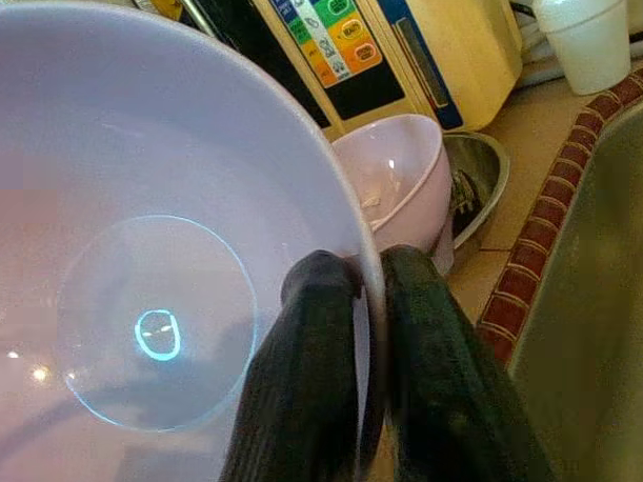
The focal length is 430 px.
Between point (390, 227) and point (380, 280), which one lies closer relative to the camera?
point (380, 280)

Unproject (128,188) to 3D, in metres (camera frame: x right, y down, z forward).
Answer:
(-0.060, -0.016, 0.133)

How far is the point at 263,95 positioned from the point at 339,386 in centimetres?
5.9

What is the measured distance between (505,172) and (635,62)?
0.169 meters

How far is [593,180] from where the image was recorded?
0.270 metres

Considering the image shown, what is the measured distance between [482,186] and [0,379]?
0.260 meters

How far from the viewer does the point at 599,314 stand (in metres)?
0.257

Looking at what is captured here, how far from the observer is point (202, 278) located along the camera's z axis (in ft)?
0.434

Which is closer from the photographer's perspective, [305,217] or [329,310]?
[329,310]

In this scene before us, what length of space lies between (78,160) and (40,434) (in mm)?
87

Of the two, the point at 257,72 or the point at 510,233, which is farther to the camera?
the point at 510,233

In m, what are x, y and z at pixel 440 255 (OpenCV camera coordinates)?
(0.063, 0.007, 0.225)

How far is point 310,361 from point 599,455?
246 millimetres

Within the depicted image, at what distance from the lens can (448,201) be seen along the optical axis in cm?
23.0

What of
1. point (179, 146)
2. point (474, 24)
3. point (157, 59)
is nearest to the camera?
point (157, 59)

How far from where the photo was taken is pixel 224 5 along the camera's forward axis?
36.0cm

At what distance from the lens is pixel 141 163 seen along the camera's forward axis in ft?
0.420

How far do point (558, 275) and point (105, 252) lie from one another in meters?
0.218

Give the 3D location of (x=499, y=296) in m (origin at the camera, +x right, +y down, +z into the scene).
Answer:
(0.090, 0.028, 0.213)

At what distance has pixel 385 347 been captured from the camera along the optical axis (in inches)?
2.96

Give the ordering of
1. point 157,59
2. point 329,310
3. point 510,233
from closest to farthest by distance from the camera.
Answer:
point 329,310
point 157,59
point 510,233

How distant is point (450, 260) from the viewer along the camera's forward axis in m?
0.224

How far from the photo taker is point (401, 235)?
0.212 meters
